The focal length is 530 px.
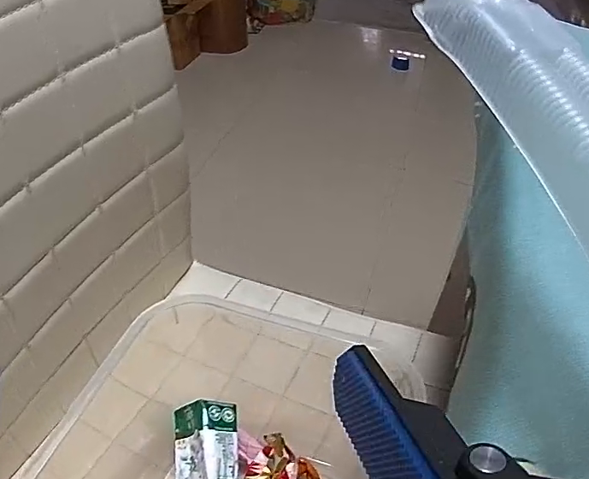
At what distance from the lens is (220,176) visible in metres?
1.547

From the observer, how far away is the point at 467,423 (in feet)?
0.662

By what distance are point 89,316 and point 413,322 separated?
0.856 meters

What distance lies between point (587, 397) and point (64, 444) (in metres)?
0.312

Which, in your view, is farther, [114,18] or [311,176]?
[311,176]

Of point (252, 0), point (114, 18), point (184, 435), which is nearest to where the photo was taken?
point (114, 18)

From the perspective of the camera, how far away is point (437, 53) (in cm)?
228.5

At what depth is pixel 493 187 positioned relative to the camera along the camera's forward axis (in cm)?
32.3

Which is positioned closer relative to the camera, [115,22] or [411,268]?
[115,22]

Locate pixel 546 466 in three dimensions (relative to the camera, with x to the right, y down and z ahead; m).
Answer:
(0.099, 0.082, 0.167)

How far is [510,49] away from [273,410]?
385 mm

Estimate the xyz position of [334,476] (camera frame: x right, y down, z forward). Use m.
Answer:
(0.046, 0.217, 0.452)

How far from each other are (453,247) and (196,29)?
1448mm

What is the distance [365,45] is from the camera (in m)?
2.305

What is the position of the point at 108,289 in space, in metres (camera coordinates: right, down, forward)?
(-0.182, 0.051, 0.495)

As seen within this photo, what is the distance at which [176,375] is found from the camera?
18.92 inches

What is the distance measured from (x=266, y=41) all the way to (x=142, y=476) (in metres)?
2.188

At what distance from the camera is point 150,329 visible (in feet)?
1.283

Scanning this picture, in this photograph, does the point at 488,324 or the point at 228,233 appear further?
the point at 228,233

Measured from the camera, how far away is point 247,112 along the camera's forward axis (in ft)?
6.002

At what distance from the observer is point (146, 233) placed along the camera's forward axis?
0.523 m

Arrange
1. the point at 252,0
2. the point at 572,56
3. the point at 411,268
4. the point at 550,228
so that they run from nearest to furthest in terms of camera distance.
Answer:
1. the point at 572,56
2. the point at 550,228
3. the point at 411,268
4. the point at 252,0

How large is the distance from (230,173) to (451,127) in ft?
2.726
